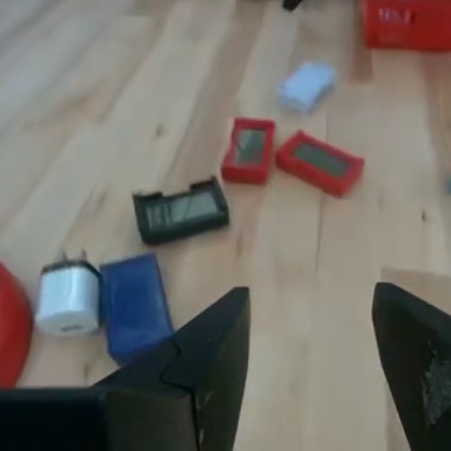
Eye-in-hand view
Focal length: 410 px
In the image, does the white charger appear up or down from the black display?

Down.

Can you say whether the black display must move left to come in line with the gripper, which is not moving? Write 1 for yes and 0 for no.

0

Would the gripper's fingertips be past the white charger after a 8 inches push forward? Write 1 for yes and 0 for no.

1

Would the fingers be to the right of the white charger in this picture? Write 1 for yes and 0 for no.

1

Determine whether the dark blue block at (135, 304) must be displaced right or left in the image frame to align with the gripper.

Right.

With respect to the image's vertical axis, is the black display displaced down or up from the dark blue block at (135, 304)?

Up.

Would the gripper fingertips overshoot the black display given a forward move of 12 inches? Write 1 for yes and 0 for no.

1

